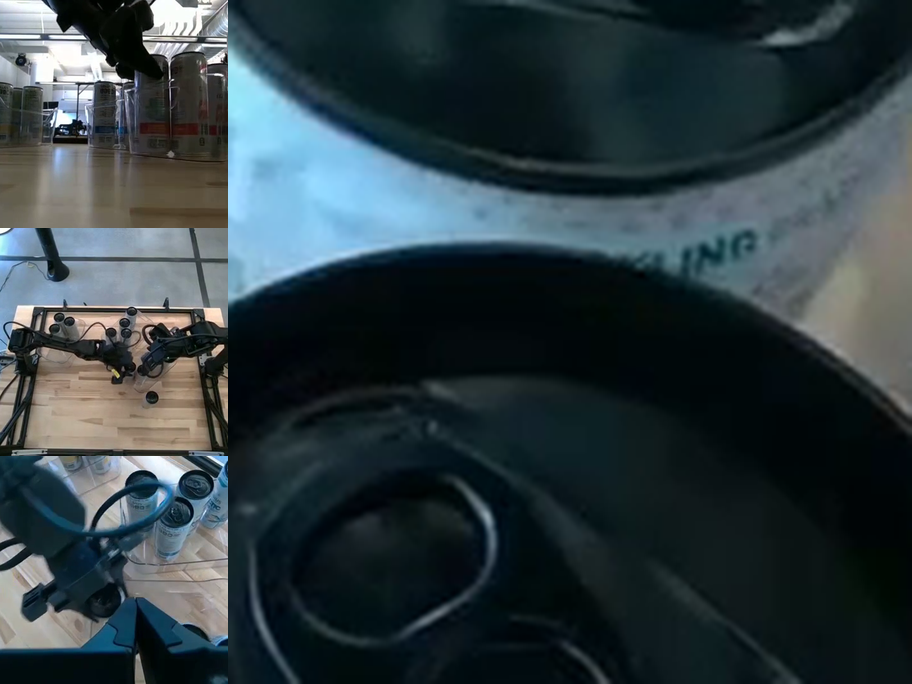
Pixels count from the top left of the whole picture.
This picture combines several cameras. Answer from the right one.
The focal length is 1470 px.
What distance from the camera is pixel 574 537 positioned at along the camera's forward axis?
7.4cm

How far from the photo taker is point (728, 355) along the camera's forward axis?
7.7 cm

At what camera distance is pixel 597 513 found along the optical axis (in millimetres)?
76

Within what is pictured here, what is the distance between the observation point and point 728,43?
0.092 m

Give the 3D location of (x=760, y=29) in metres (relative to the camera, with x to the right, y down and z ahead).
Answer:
(0.011, -0.019, 0.092)

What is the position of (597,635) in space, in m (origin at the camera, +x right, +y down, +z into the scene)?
(0.001, 0.014, 0.072)

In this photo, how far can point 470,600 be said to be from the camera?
0.071 m

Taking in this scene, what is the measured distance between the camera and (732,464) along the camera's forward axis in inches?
3.11

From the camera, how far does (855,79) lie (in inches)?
3.60

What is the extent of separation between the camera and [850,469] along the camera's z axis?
7.7 centimetres

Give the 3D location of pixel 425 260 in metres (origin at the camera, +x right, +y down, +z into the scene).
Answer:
(-0.008, -0.004, 0.076)

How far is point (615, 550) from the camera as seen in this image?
75 mm
